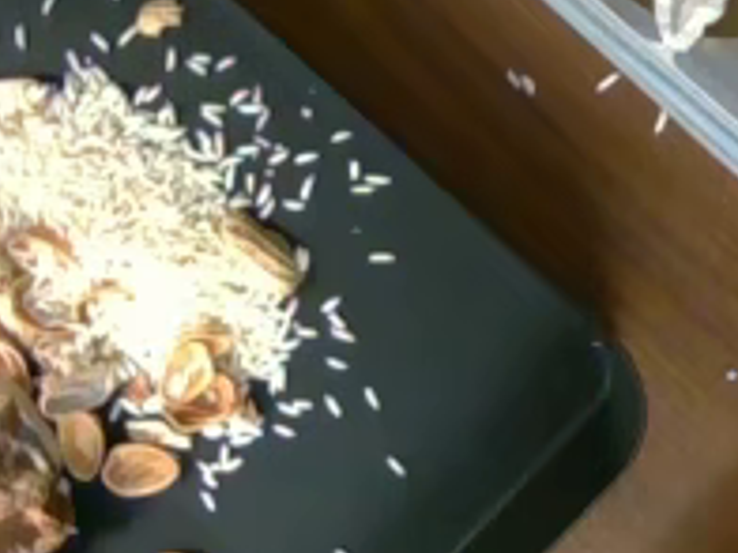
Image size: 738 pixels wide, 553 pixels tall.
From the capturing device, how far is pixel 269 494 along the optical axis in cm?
35.8

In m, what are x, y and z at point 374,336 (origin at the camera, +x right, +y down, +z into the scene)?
(0.003, 0.016, 0.343)

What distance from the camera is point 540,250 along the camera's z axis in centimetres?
33.0

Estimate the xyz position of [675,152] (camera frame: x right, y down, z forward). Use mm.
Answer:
(82, -33, 317)

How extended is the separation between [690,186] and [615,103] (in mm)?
30

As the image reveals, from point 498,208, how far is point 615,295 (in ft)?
0.129

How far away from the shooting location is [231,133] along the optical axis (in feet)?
1.122

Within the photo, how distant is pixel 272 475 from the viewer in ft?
1.169

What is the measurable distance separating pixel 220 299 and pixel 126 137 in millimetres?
51

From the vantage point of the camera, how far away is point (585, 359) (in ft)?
1.084

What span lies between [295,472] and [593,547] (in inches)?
3.35

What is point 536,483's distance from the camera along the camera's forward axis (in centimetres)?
33.5

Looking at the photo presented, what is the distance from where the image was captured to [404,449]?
0.346 metres

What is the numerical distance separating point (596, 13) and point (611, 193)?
95 mm

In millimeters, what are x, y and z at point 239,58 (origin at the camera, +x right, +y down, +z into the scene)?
(-34, -59, 338)

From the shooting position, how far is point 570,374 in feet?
1.090

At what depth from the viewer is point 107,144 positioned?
0.349 meters

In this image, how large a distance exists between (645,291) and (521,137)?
54mm
